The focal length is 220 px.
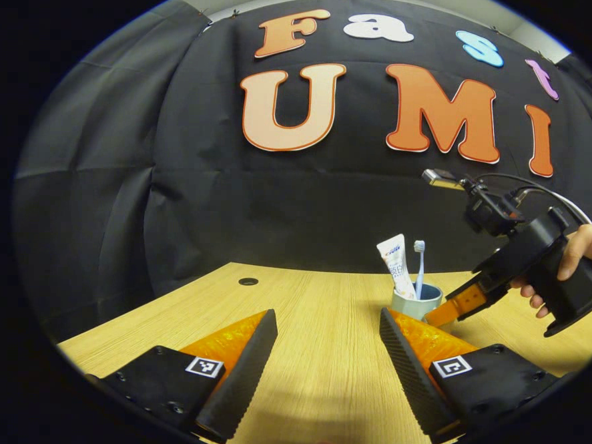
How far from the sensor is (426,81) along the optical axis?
390 millimetres

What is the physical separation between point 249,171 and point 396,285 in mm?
505

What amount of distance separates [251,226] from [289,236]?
123mm

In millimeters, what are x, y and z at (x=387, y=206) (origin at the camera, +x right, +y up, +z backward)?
(242, 47, -529)

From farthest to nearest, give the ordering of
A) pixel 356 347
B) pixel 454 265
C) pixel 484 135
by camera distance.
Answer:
pixel 454 265
pixel 484 135
pixel 356 347

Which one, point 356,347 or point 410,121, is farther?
point 410,121

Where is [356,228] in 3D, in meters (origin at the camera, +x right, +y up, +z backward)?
(0.163, -0.019, -0.565)

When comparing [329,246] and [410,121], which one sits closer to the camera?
[410,121]

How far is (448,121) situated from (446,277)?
1.705 feet

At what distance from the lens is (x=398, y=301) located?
286mm

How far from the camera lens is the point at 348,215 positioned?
22.07 inches

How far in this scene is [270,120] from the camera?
54.2 cm

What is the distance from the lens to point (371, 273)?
1.927 feet

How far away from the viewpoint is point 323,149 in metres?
0.530

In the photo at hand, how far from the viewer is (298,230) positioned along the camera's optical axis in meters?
0.608

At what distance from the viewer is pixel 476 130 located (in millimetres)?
389

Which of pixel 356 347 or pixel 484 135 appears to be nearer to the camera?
pixel 356 347

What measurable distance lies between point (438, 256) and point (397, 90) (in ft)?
1.847

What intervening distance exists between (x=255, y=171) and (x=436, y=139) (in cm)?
51.5

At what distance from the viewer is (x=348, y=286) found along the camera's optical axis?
52.3cm

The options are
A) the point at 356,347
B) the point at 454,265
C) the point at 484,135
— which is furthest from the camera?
the point at 454,265

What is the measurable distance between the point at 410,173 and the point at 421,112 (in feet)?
0.667

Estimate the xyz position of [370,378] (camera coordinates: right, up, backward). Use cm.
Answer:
(8.8, -24.1, -20.1)
